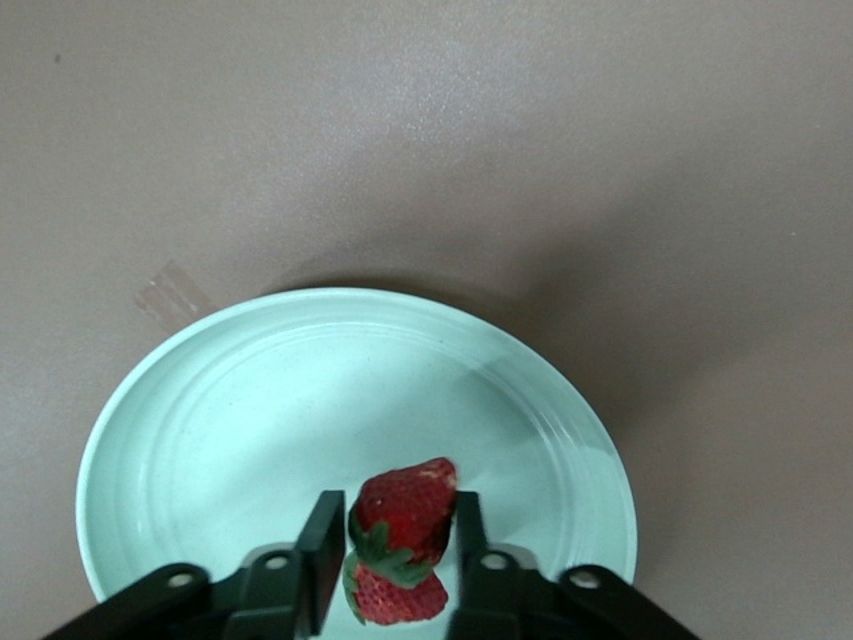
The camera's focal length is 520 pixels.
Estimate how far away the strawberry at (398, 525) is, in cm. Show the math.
Actual size ~ 3.2 cm
Edge pixels: (388, 578), (410, 467)
Size in the image = sqrt((410 - 388)**2 + (578 - 467)**2) = 113 px
Depth = focal length * actual size / size in the image = 520 * 3.2 / 113 = 14.7 cm
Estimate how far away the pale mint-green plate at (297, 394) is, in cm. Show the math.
Actual size ~ 17.1 cm
Edge pixels: (86, 448), (603, 429)
Size in the image = sqrt((603 - 86)**2 + (448 - 429)**2) = 517 px
Depth = focal length * actual size / size in the image = 520 * 17.1 / 517 = 17.2 cm
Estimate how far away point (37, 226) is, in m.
0.179
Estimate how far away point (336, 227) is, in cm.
17.5
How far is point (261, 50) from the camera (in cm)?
16.1
